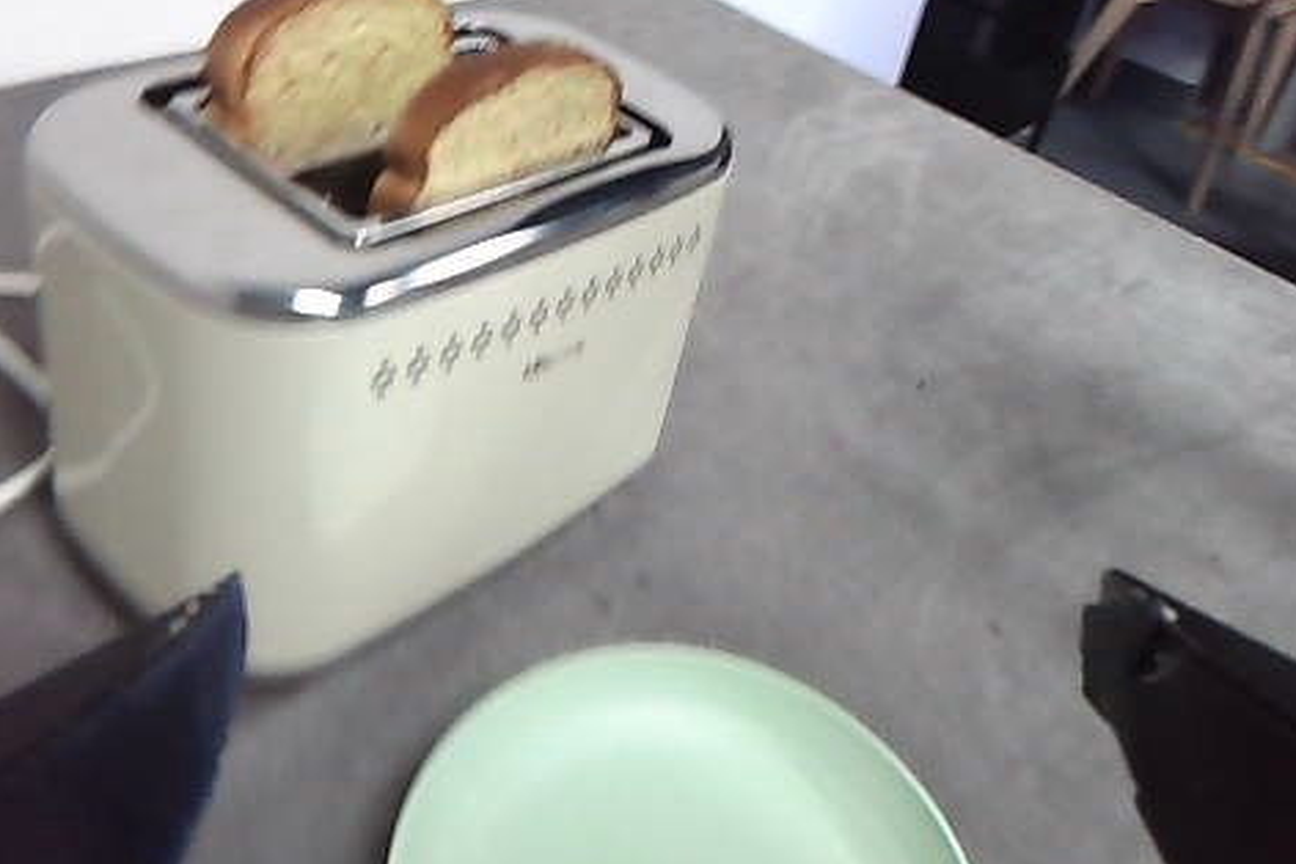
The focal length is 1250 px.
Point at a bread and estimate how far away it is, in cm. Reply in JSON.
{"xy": [326, 53], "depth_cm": 44.4}
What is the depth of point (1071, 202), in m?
0.966
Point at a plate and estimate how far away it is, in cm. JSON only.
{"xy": [648, 832], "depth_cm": 44.4}
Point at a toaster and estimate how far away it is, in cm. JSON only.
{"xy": [342, 405], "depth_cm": 38.7}
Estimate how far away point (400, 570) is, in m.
0.461
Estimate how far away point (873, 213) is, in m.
0.883
